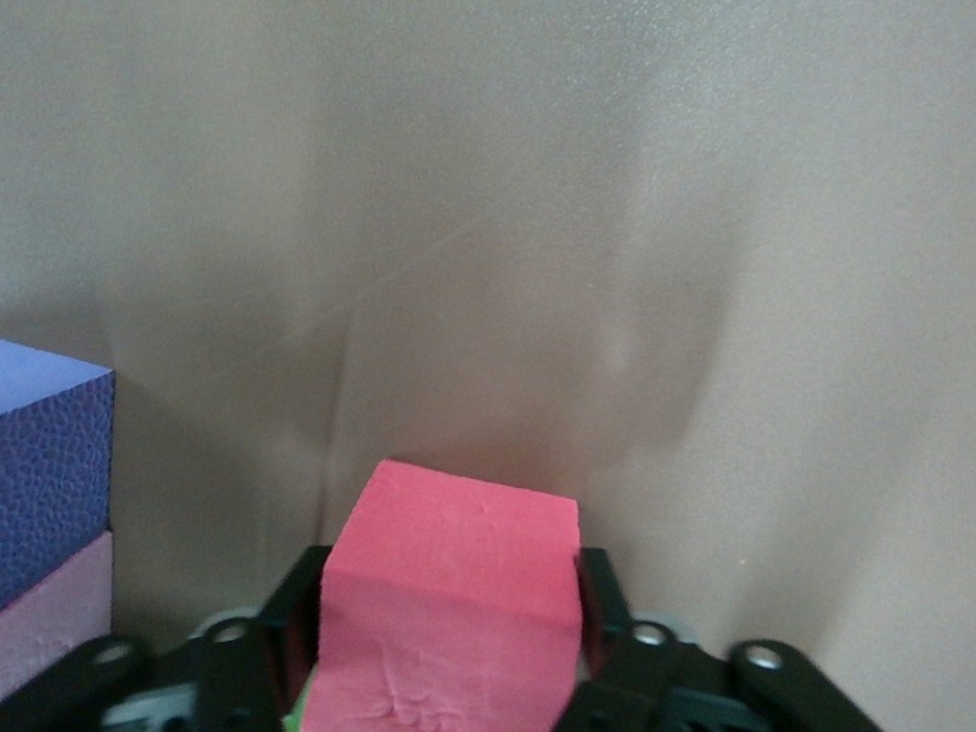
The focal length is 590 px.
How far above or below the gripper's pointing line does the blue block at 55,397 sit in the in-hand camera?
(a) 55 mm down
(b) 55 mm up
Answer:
b
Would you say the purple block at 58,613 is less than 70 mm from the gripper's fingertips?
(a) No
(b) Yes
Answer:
a
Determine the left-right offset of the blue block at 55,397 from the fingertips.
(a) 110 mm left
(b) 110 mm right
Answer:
a
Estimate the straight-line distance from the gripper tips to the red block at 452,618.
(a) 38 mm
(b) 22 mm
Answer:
a
